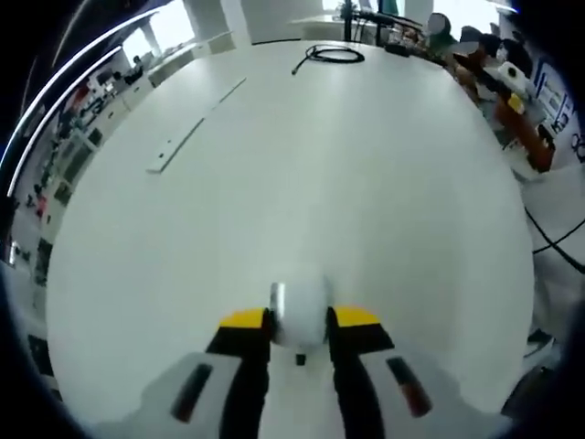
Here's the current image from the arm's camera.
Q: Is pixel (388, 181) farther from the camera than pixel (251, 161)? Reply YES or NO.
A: NO
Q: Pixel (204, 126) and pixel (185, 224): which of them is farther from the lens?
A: pixel (204, 126)
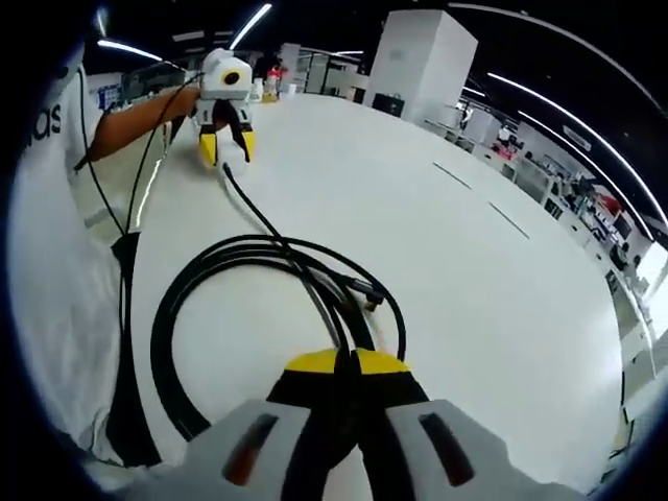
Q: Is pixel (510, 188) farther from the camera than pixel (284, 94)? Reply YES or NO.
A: NO
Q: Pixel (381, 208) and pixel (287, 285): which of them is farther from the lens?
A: pixel (381, 208)
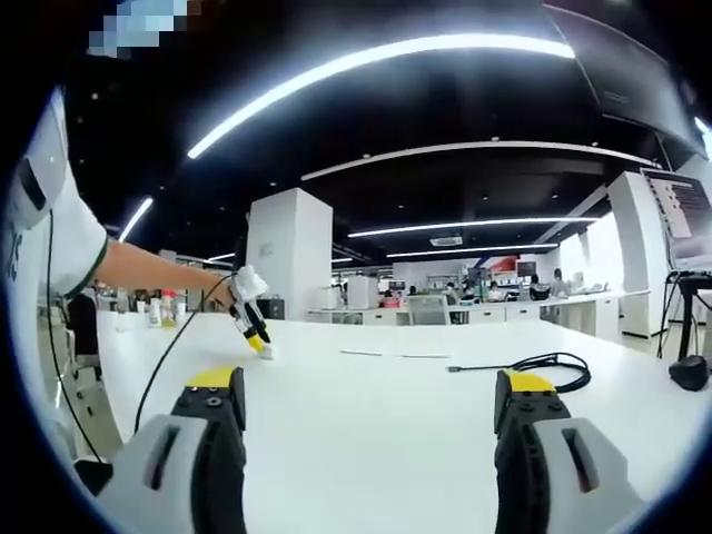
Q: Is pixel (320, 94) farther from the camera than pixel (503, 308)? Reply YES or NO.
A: NO
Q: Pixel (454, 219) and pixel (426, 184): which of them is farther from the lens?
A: pixel (454, 219)
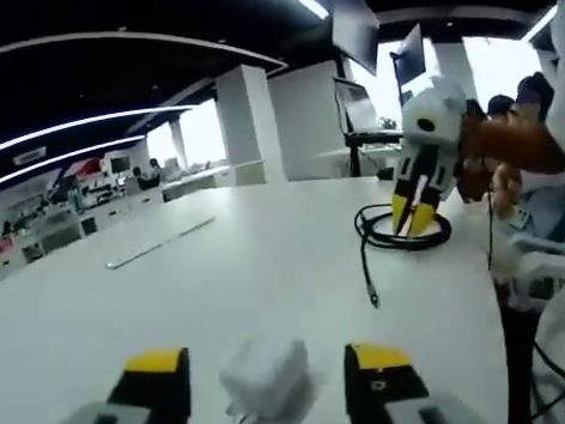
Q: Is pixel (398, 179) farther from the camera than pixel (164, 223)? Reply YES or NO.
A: NO
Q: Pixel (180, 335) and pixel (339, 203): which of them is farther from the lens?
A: pixel (339, 203)
